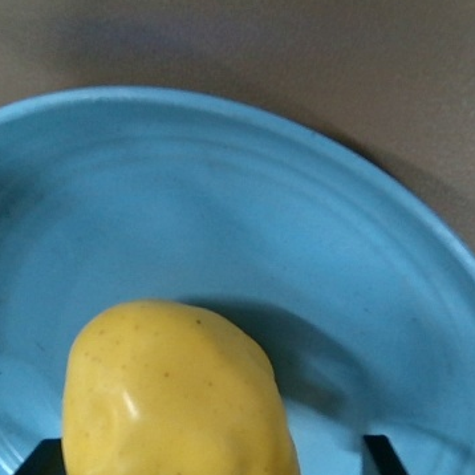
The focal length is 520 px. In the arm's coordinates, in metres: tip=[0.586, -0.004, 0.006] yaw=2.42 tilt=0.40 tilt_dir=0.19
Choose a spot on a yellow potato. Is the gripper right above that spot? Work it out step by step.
Yellow potato: at (181, 458)
Spot straight below the gripper: (221, 436)
Gap right in the image ≈ 0.006 m, after correcting for the viewing angle (in raw pixels, the point is left of the landing spot)
Gap up in the image ≈ 0.037 m, after correcting for the viewing angle (in raw pixels, the point is below the landing spot)
Image right, in the arm's axes = (cos(yaw), sin(yaw)) = (cos(2.42), sin(2.42)) = (-0.751, 0.661)
Image up, in the arm's axes = (-sin(yaw), cos(yaw)) = (-0.661, -0.751)
Move = gap right × image right + gap up × image up = 0.006 × (-0.751, 0.661) + 0.037 × (-0.661, -0.751) = (-0.029, -0.024) m
Goal = tip + move = (0.586, -0.004) + (-0.029, -0.024) = (0.557, -0.028) m
Length of the move = √((-0.029)² + (-0.024)²) = 0.038 m
Lined up (within 0.02 m)? 0.038 ≥ 0.02, so no
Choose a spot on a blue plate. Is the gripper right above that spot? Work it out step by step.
Blue plate: at (74, 203)
Spot straight below the gripper: (221, 436)
Gap right in the image ≈ -0.036 m
Gap up in the image ≈ 0.080 m
Image right, in the arm's axes = (cos(yaw), sin(yaw)) = (cos(2.42), sin(2.42)) = (-0.751, 0.661)
Image up, in the arm's axes = (-sin(yaw), cos(yaw)) = (-0.661, -0.751)
Move = gap right × image right + gap up × image up = -0.036 × (-0.751, 0.661) + 0.080 × (-0.661, -0.751) = (-0.026, -0.084) m
Goal = tip + move = (0.586, -0.004) + (-0.026, -0.084) = (0.560, -0.088) m
Length of the move = √((-0.026)² + (-0.084)²) = 0.088 m
Lined up (within 0.02 m)? 0.088 ≥ 0.02, so no
